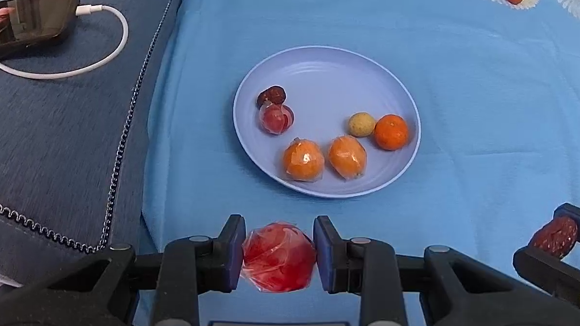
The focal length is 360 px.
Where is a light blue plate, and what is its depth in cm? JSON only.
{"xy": [328, 85], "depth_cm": 41.9}
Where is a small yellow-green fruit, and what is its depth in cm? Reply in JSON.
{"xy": [360, 124], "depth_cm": 37.2}
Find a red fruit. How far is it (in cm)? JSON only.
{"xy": [556, 238], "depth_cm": 13.5}
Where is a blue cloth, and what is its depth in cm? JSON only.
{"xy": [540, 111], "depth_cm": 41.9}
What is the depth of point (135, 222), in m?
0.291
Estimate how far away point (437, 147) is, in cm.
38.2
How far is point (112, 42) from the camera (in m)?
0.288
